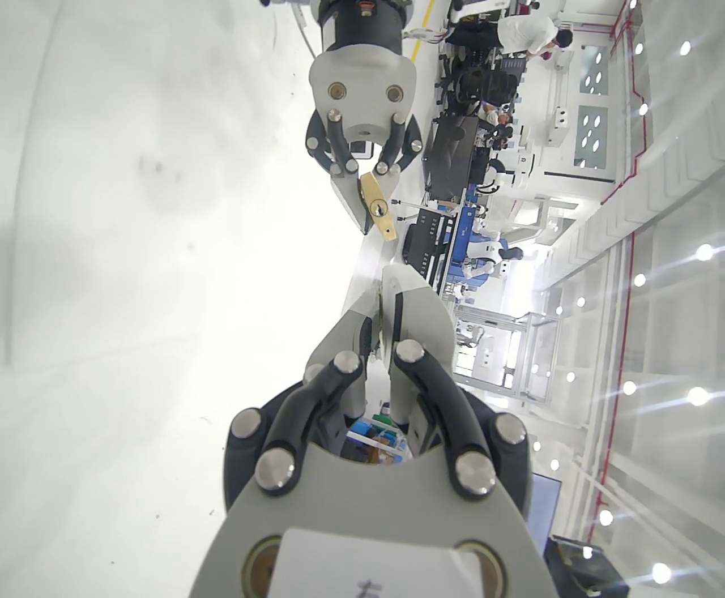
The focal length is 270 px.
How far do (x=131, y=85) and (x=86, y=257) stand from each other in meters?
0.132

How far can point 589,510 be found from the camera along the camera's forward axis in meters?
4.161

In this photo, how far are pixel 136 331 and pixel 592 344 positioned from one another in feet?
22.165

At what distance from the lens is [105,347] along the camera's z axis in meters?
0.212

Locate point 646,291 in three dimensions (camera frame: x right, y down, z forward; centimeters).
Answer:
(456.4, 8.2, 414.5)

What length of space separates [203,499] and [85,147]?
1.410 feet

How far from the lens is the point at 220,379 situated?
338 mm

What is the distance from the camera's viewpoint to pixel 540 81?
528.3 cm

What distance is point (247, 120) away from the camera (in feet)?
0.935

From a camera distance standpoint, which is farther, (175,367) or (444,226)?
(444,226)

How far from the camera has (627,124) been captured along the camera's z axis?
461.8 centimetres

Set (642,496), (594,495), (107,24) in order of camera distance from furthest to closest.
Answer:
(594,495)
(642,496)
(107,24)

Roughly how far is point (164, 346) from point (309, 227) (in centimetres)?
26.3

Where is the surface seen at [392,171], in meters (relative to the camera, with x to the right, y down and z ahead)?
(0.020, -0.082, 0.193)

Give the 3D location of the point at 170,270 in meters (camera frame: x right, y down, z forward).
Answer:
(-0.185, -0.015, 0.250)

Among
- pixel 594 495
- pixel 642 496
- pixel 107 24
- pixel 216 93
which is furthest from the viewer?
pixel 594 495

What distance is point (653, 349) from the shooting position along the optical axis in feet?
12.557

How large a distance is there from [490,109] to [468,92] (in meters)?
0.419

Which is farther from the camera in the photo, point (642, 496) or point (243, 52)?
point (642, 496)

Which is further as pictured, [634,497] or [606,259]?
[606,259]

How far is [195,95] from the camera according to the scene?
0.227 metres

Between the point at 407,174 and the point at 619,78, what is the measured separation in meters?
5.450

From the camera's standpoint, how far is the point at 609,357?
4.567 meters
